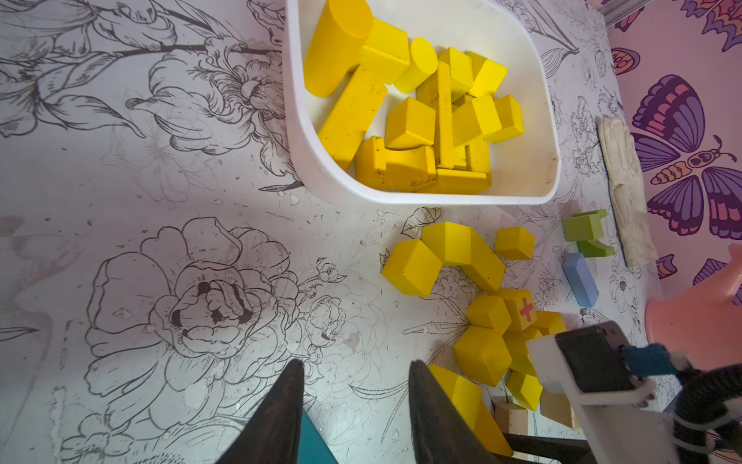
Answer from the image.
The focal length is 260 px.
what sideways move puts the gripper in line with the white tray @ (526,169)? For the white tray @ (526,169): 16.2 cm to the right.
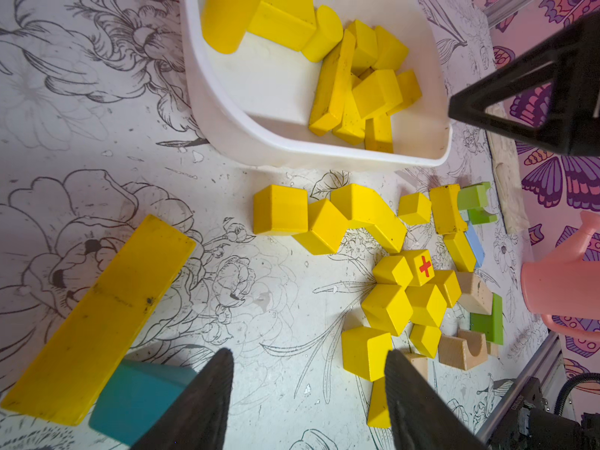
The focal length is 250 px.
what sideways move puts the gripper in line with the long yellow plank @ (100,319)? For the long yellow plank @ (100,319): 10.0 cm to the left.
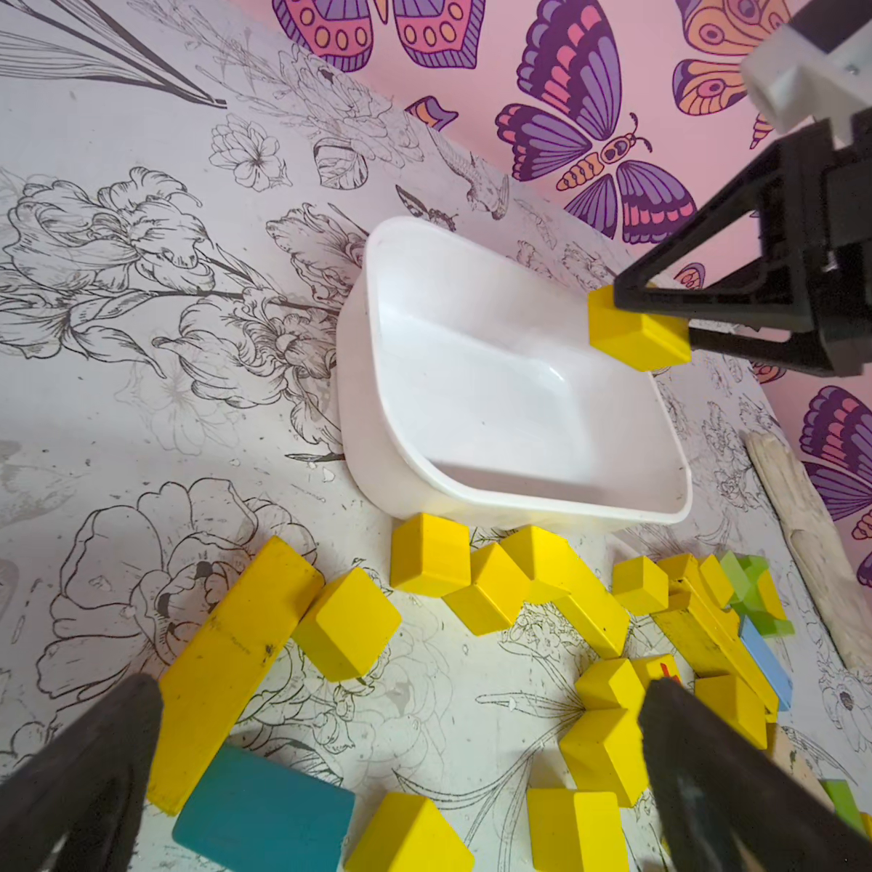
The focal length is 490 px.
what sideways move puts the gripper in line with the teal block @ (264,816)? For the teal block @ (264,816): 4.6 cm to the left.
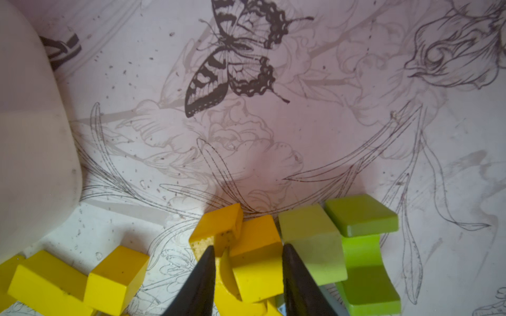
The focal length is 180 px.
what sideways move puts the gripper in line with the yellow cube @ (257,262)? For the yellow cube @ (257,262): 0.4 cm to the right.
